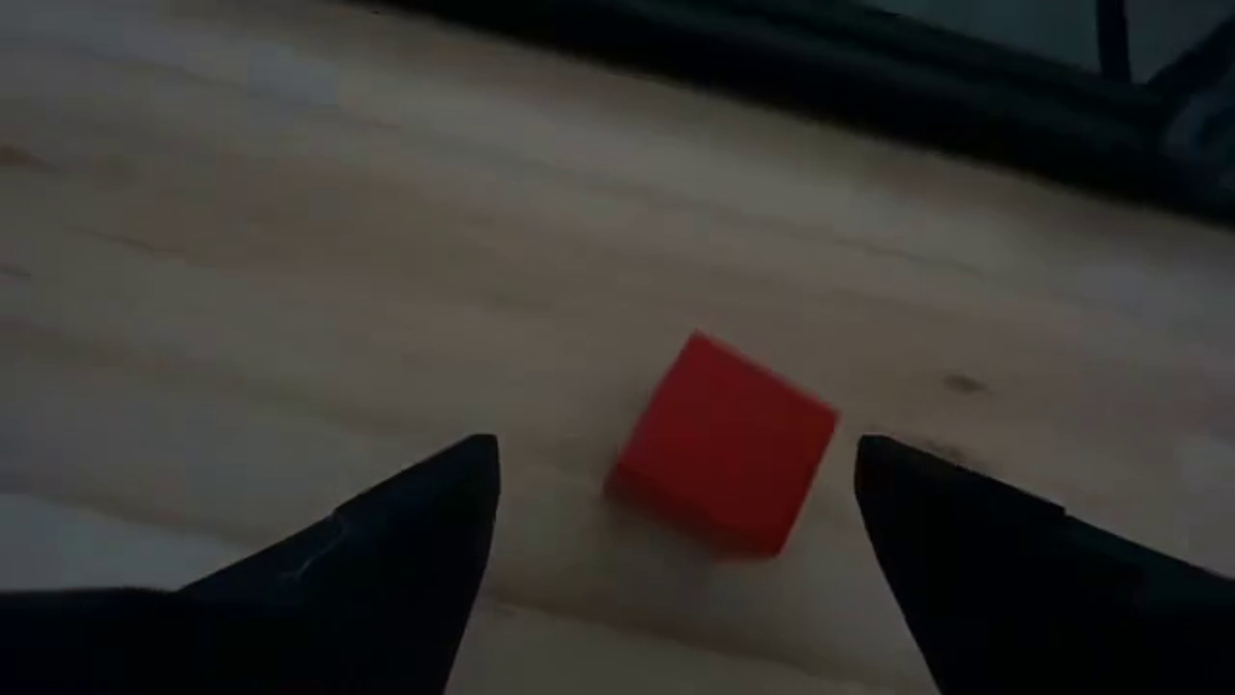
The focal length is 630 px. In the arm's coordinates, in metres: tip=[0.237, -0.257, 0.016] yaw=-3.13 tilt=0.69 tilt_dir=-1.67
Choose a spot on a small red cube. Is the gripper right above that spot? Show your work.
Small red cube: pixel (724, 448)
Where the gripper would land: (683, 456)
Offset right in the picture ≈ 0.008 m
Offset up in the picture ≈ 0.001 m
Picture right, in the arm's axes = (cos(yaw), sin(yaw)) = (cos(-3.13), sin(-3.13)) = (-1.000, -0.012)
Picture up, in the arm's axes = (-sin(yaw), cos(yaw)) = (0.012, -1.000)
Move = offset right * picture right + offset up * picture up = 0.008 * (-1.000, -0.012) + 0.001 * (0.012, -1.000) = (-0.008, -0.001) m
Goal = tip + move = (0.237, -0.257) + (-0.008, -0.001) = (0.229, -0.258) m
Length of the move = sqrt((-0.008)^2 + (-0.001)^2) = 0.008 m
Lined up (within 0.02 m)? 0.008 < 0.02, so yes
